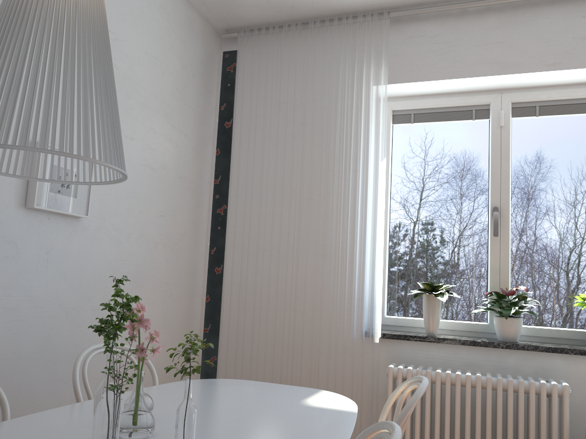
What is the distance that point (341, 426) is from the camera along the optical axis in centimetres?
153

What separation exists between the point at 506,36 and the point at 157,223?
7.49 ft

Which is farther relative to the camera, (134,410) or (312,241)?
(312,241)

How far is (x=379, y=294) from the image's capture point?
2915 millimetres

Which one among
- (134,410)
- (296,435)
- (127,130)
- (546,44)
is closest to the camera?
(134,410)

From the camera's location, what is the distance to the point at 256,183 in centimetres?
327

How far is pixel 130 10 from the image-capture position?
2652 millimetres

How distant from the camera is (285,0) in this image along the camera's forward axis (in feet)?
10.2

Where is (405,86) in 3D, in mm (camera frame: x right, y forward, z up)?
(699, 3153, 882)

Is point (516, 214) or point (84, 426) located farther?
point (516, 214)

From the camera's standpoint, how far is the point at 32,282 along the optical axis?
2086 mm

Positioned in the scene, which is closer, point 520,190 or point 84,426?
point 84,426

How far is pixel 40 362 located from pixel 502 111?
2.82m

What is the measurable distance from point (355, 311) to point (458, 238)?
31.6 inches

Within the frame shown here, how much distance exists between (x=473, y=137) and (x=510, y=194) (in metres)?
0.43

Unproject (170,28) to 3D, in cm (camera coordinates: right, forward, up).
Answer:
(-72, 300, 118)

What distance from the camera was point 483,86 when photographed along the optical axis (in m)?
3.09

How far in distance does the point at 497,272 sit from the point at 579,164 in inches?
31.0

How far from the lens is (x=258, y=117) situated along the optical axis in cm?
331

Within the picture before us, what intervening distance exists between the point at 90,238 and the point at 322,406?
136cm

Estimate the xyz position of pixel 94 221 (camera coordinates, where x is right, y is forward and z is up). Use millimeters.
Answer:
(-947, 2417, 33)

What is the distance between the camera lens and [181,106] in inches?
123

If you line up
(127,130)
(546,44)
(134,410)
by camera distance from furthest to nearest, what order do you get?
(546,44) → (127,130) → (134,410)
